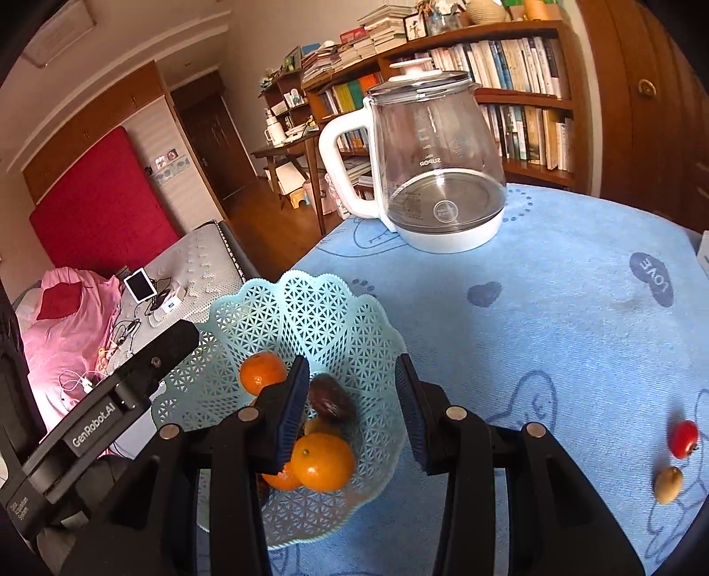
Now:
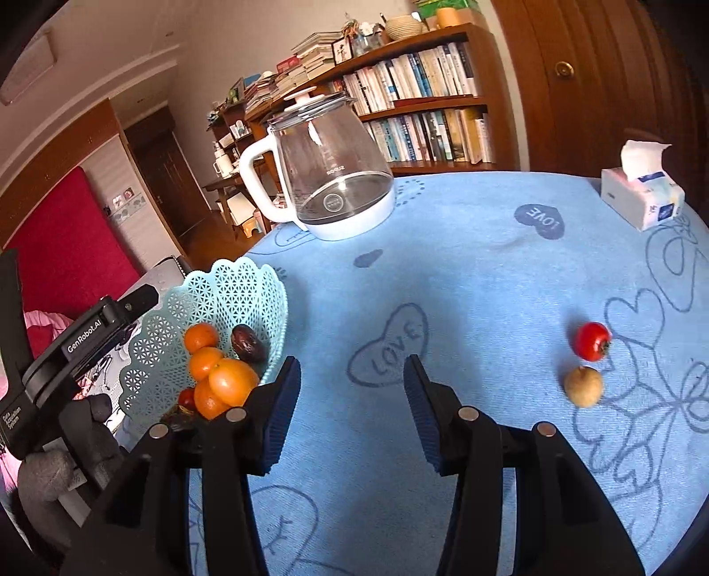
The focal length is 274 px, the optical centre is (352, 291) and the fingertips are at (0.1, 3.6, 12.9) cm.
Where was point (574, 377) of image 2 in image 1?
[666, 478]
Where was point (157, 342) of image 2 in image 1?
[201, 363]
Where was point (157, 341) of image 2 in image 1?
[201, 362]
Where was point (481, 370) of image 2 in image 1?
[598, 461]
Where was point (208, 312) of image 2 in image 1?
[270, 332]
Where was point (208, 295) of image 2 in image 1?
[271, 311]
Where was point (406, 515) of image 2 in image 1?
out of view
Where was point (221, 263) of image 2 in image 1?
[295, 275]
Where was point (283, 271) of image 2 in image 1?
[371, 288]
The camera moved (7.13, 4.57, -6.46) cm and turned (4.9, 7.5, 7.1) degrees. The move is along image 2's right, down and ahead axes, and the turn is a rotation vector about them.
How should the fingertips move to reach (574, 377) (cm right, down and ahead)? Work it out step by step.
Match in image 1: (666, 478)
Lens distortion: too large to triangulate
Depth by eye ≈ 12.4 cm
Right of the camera ≈ 14.0 cm
Down from the camera ≈ 5.5 cm
Offset = (right, down, depth) - fingertips = (14.0, 5.5, 12.4) - (0.1, 3.6, 12.9) = (13.9, 1.9, -0.5) cm
Between the fingers? no
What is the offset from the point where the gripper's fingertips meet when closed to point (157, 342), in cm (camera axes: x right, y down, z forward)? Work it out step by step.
Match in image 1: (201, 363)
Lens distortion: significant, but it mostly cancels in the depth
With the camera's turn undone = (201, 363) rotated by (-4.9, -7.5, -7.1) degrees = (158, 419)
Disparity in y = 419 - 342 = 77 px
Pixels from centre = 419 - 291 = 128 px
Depth = (focal length · move down - pixels from centre · move ahead) / disparity = (274 · 4.57 - 128 · (-6.46)) / 77 = (1252.18 - (-826.88)) / 77 = 2079.06 / 77 = 27.0 cm
Right of the camera ≈ -24.0 cm
Down from the camera ≈ 6.2 cm
Offset = (right, down, depth) - fingertips = (-24.0, 6.2, 27.0) - (0.1, 3.6, 12.9) = (-24.1, 2.6, 14.1) cm
Between the fingers? no
